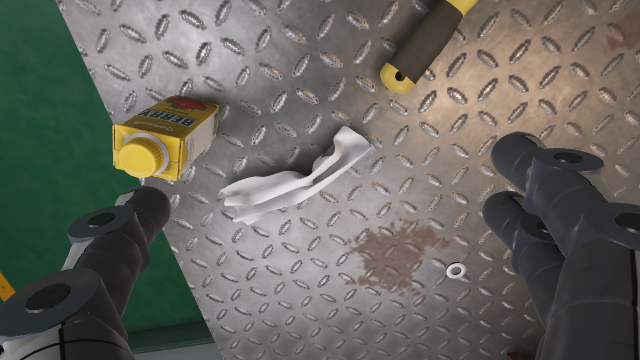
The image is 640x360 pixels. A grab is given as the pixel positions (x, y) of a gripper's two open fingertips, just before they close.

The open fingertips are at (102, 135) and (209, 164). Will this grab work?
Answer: Yes

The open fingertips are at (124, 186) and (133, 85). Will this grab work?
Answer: Yes

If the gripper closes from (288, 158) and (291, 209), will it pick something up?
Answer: Yes

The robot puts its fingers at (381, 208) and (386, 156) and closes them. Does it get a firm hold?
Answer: No

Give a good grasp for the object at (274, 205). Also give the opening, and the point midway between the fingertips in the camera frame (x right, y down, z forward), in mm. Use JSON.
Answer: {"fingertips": [[285, 158], [311, 201]], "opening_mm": 56, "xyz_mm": [-23, 0, 362]}

